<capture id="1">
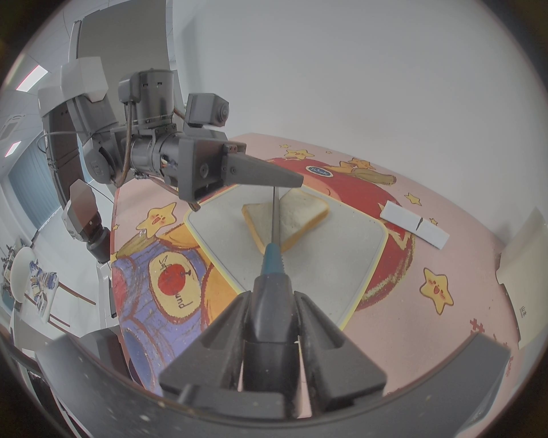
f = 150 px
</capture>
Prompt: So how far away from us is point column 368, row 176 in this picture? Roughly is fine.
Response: 30 cm

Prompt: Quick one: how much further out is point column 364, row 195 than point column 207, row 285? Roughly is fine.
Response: 10 cm

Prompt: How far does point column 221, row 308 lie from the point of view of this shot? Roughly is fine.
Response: 12 cm

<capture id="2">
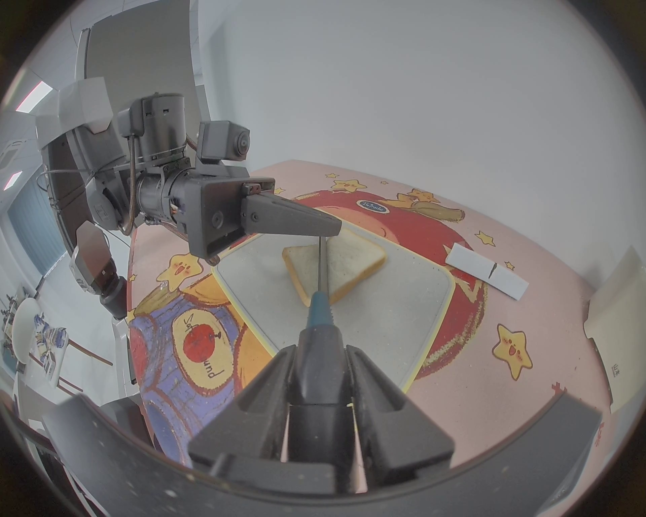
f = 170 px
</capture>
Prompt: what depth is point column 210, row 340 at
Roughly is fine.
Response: 14 cm

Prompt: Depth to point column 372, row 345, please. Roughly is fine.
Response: 13 cm

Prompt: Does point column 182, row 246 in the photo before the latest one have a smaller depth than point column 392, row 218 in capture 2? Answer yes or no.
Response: yes

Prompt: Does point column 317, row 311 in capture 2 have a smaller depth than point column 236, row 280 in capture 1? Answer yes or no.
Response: yes

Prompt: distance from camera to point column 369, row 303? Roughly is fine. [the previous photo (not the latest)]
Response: 12 cm

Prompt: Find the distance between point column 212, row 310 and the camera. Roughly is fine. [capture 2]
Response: 17 cm

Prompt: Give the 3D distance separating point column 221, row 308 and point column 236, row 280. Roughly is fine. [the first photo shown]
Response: 3 cm

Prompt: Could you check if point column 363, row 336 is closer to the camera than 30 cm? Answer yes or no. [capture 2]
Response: yes

